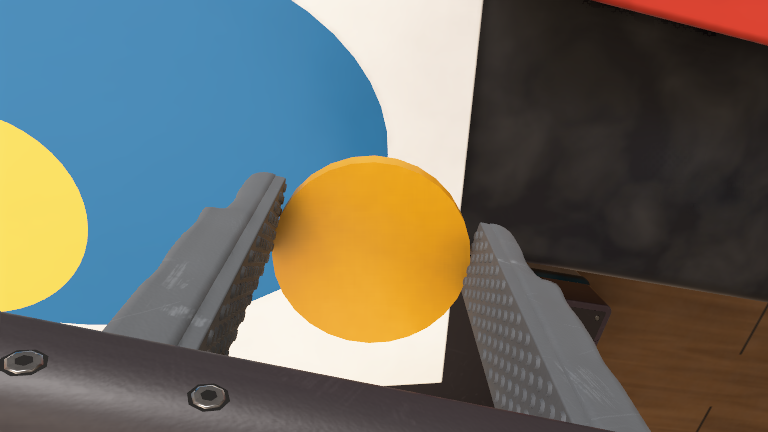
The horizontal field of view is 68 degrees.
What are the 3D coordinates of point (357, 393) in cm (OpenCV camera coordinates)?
(-0.3, 2.3, 7.3)

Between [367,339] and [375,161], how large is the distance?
6.3 centimetres

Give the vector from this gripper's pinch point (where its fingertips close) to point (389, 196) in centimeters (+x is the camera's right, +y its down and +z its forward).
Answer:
(0.4, -1.2, -1.0)

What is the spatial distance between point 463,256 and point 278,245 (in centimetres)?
6.0

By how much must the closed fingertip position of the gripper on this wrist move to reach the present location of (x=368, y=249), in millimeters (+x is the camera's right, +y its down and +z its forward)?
(-2, 5, -4)

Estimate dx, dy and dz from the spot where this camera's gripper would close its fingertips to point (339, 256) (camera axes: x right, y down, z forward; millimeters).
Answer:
(-12, 8, -3)

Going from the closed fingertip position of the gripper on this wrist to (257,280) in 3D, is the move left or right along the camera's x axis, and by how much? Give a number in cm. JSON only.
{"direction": "left", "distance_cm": 3.2}

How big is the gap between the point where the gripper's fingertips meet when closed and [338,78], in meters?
0.10

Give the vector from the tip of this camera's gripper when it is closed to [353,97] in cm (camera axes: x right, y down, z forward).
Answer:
(-1.1, -6.0, 7.4)

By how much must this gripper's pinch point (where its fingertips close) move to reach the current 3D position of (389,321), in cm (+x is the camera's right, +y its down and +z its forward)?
(0.4, 3.0, 0.6)

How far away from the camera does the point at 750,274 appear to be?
1.115 ft

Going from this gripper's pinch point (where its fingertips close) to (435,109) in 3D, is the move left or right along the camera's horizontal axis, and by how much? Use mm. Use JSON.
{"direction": "right", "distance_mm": 27}

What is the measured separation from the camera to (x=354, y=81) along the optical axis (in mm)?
257

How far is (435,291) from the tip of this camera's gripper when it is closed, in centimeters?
2.8

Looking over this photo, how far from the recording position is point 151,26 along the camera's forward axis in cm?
23.6

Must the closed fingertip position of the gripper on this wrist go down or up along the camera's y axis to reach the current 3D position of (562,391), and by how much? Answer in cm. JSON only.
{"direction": "down", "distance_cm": 2.7}

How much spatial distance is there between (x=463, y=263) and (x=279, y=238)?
0.06 metres

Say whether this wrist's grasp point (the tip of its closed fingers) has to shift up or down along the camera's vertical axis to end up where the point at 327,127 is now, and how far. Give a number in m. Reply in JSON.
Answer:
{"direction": "up", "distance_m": 0.047}

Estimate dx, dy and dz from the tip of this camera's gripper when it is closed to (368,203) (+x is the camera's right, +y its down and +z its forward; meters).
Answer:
(-0.002, -0.009, -0.009)

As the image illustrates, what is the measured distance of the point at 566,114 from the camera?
0.927 feet
